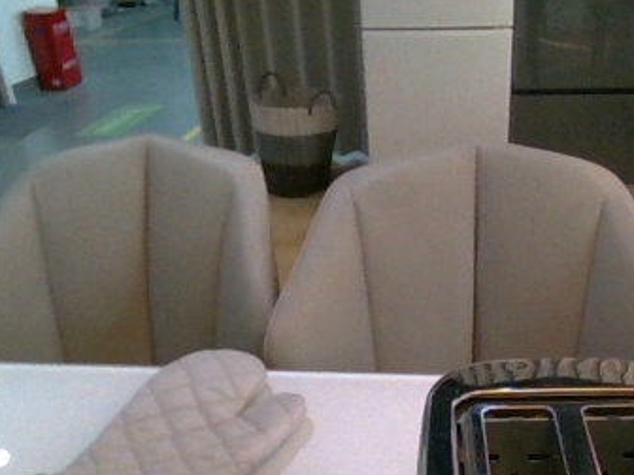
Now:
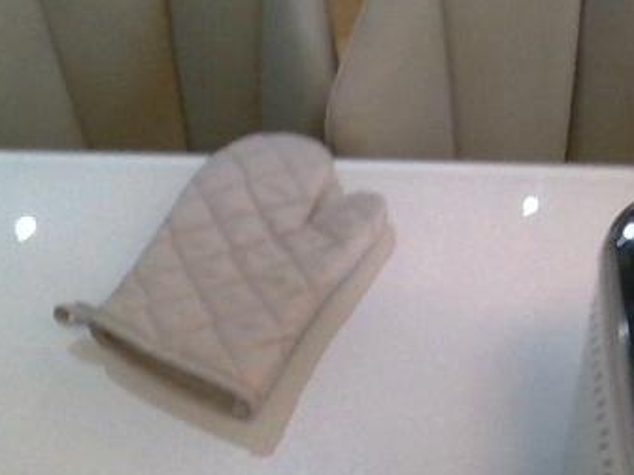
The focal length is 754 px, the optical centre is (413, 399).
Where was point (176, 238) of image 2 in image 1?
[127, 425]
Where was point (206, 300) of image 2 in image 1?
[146, 471]
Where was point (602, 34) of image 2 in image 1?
[492, 280]
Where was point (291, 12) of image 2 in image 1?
[243, 261]
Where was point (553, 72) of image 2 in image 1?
[455, 308]
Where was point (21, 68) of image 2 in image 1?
[18, 302]
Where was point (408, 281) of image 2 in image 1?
[319, 462]
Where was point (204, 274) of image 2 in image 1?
[147, 452]
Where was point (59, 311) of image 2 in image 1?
out of view
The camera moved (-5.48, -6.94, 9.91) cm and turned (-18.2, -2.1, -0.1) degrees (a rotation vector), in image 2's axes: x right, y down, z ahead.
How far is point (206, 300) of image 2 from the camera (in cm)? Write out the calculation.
Match in image 1: (146, 471)
Lens distortion: small
Without the rotation = (146, 471) rotated by (18.2, 2.1, 0.1) degrees = (172, 229)
Disparity in y = 229 - 300 = -71 px
Pixels from centre = 229 - 399 = -170 px
Depth = (focal length * move down - pixels from centre * move ahead) / disparity = (754 * (-6.94) - (-170) * 9.91) / (-71) = (-5232.76 - (-1684.7)) / (-71) = -3548.06 / (-71) = 50.0 cm
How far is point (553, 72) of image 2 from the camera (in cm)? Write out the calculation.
Match in image 1: (455, 308)
Lens distortion: small
Without the rotation = (455, 308) rotated by (18.2, 2.1, 0.1) degrees = (489, 45)
Disparity in x = 489 - 553 = -64 px
Pixels from centre = 489 - 413 = 76 px
Depth = (focal length * move right - pixels from centre * move ahead) / disparity = (754 * (-5.48) - 76 * 9.91) / (-64) = (-4131.92 - 753.16) / (-64) = -4885.08 / (-64) = 76.3 cm
